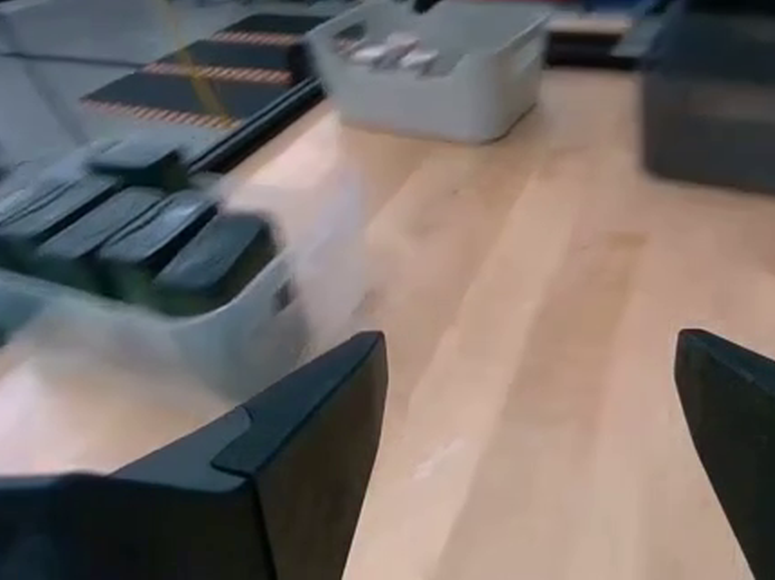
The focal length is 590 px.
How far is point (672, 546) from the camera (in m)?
0.231
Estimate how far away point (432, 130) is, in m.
0.506
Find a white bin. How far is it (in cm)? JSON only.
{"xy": [463, 103], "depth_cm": 47.4}
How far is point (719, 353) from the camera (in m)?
0.090
